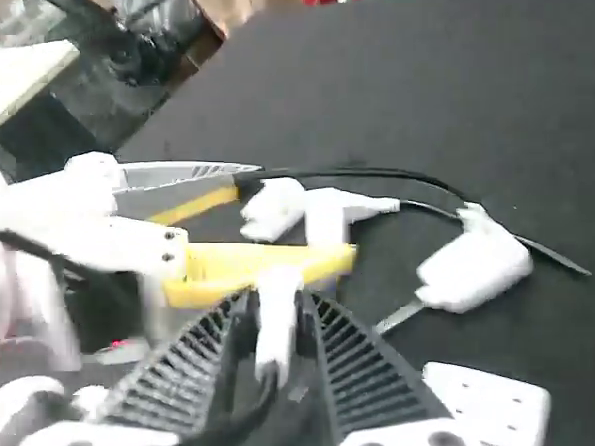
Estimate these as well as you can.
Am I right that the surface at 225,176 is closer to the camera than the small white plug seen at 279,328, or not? Nope
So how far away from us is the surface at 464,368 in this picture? Around 22.7 centimeters
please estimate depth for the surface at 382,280 Around 27.8 centimeters
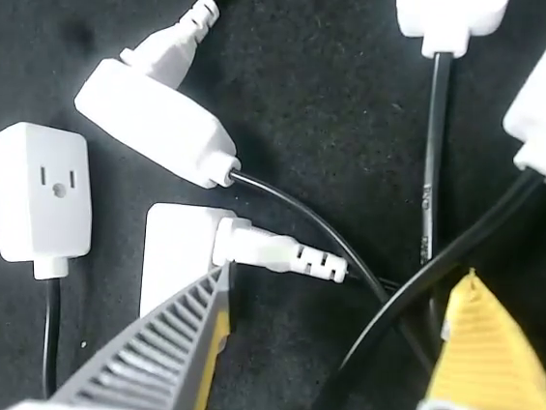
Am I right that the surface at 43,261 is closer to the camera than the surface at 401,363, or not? Nope
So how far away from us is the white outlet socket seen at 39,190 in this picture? Around 15.2 centimeters
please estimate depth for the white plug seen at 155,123 Around 13.6 centimeters
